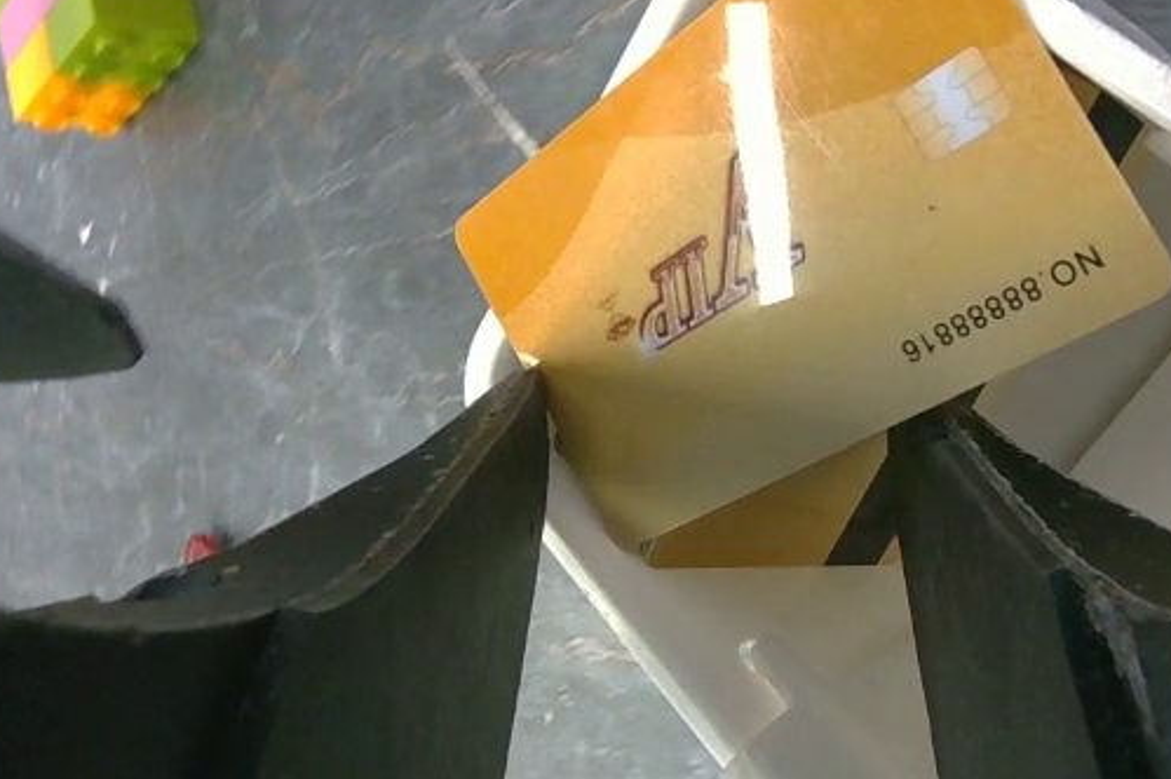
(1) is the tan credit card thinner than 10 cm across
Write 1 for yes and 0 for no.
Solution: 1
